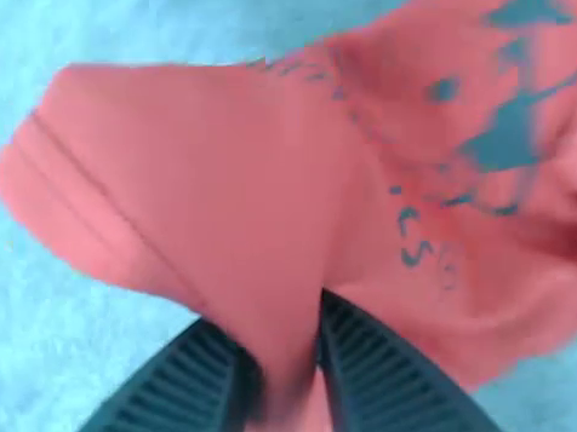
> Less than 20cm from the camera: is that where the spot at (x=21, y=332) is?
no
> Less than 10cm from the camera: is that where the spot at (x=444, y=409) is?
yes
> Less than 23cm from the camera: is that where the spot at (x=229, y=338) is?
yes
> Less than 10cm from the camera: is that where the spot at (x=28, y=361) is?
no
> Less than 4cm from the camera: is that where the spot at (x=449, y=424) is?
no
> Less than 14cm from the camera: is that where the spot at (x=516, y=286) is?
no
